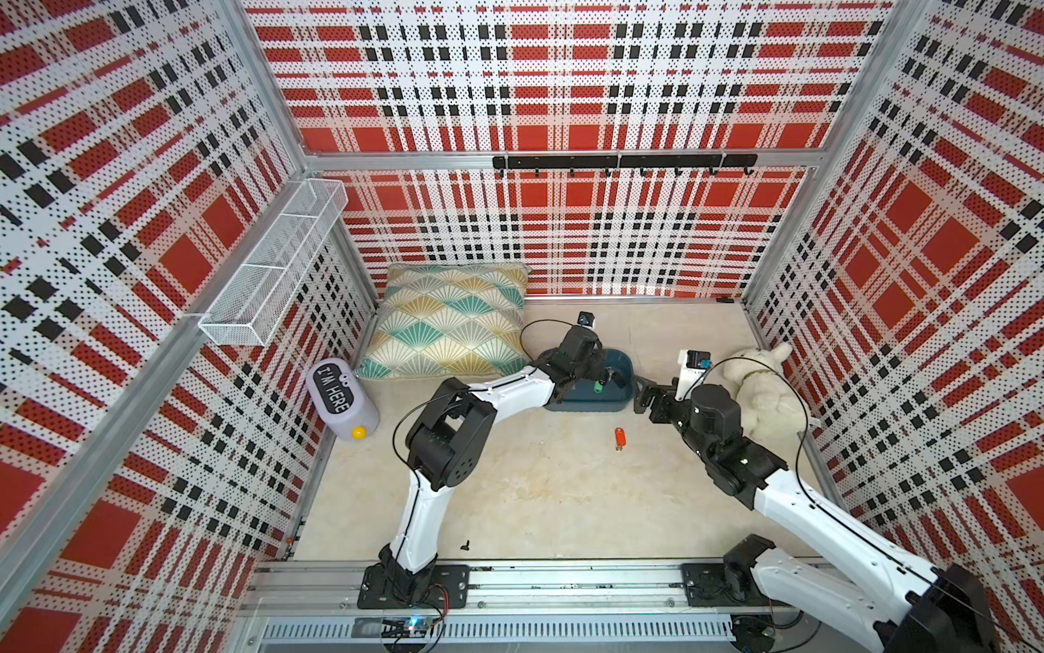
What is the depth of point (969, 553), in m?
0.634
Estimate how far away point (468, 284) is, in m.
1.048
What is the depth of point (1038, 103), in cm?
54.2
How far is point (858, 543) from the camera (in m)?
0.456
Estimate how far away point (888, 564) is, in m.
0.436
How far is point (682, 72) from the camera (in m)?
0.799
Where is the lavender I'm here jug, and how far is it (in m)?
(347, 409), 0.876 m
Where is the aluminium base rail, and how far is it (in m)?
(631, 604), 0.740 m
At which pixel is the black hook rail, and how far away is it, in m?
(713, 161), 0.901 m
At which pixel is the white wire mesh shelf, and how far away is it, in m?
(248, 306), 0.703 m
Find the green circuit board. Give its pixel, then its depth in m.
(410, 626), 0.703 m
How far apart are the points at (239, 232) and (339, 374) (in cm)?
35.1
